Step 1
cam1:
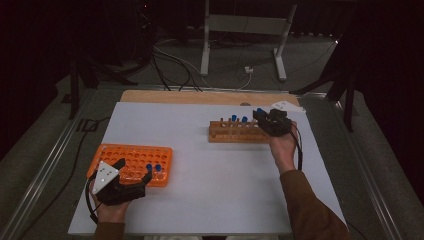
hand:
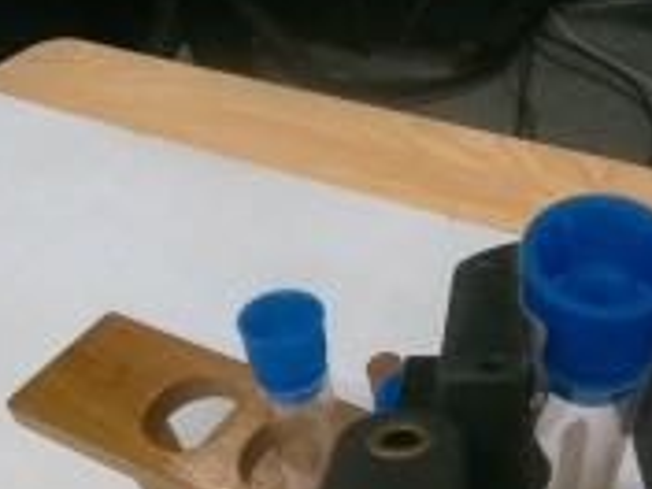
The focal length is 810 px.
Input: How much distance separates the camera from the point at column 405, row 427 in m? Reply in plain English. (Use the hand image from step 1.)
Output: Around 0.064 m.
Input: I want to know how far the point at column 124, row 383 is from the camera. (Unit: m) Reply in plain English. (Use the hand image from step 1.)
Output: 0.212 m, roughly.
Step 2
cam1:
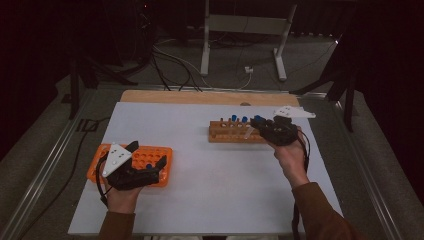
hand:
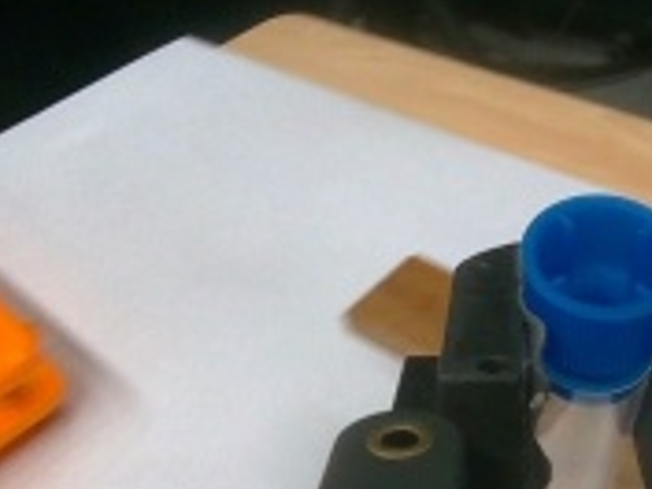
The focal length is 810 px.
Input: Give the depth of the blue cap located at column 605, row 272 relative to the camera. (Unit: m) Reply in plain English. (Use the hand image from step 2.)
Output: Roughly 0.075 m from the viewpoint.
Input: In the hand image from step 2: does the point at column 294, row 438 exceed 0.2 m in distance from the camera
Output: yes
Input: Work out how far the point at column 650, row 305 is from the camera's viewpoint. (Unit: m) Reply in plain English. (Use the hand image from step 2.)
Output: It's roughly 0.067 m from the lens.
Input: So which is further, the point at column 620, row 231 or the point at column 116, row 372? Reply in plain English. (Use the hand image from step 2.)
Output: It's the point at column 116, row 372.
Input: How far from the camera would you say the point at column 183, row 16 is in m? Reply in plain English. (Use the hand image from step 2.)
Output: I'd say 1.421 m.
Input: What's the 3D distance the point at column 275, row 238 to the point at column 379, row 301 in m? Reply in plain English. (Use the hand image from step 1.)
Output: Looks like 0.070 m.
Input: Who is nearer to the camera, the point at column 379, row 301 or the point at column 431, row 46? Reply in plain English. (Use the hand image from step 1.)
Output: The point at column 379, row 301 is closest.
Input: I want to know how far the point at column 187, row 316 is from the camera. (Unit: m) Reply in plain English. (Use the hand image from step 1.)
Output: It's about 0.357 m away.
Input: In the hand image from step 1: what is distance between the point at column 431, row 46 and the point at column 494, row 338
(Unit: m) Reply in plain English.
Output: About 1.639 m.
